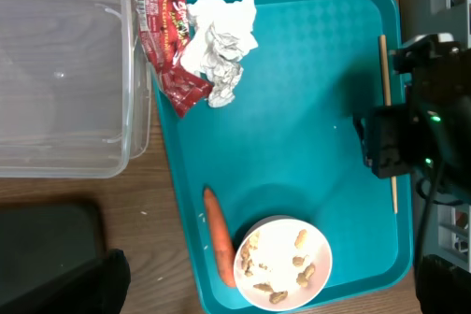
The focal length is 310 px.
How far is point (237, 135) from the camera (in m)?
0.375
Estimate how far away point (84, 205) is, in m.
0.356
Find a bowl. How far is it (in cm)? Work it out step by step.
Pixel: (278, 229)
Edge pixels: (261, 308), (304, 222)
Span in pixels = sqrt((304 - 261)^2 + (308 - 222)^2) = 96 px
Physical span: about 11.7 cm
Depth = focal length * physical span / span in pixels = 310 * 11.7 / 96 = 37.8 cm
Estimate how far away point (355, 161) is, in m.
0.405
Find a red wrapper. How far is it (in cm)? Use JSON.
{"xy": [162, 9], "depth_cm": 30.9}
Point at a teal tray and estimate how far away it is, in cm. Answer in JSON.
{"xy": [269, 148], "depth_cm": 38.3}
